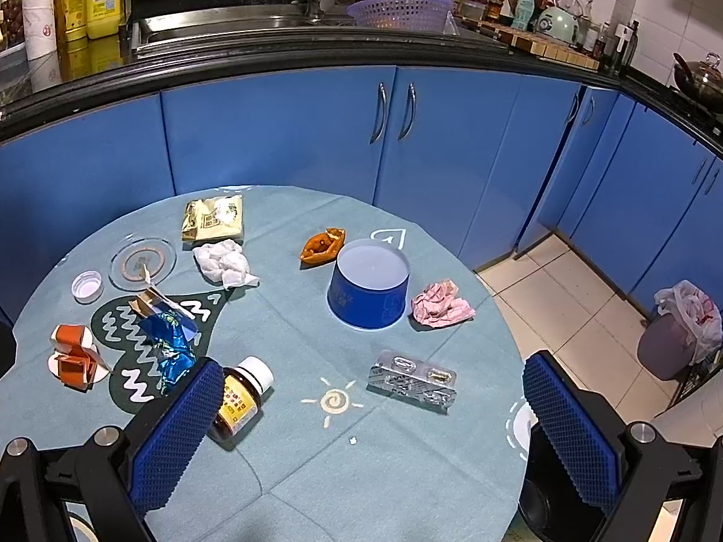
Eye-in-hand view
> Tell me: the table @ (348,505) or the blue tub, which is nearer the camera?
the table
> Using depth, how far is the pill bottle @ (243,399) from the table? (Unit: centimeters)
11 centimetres
> What's the spatial distance between the blue tub @ (369,284) and the blister pack @ (413,379)? (Unit: centimeters)
9 centimetres
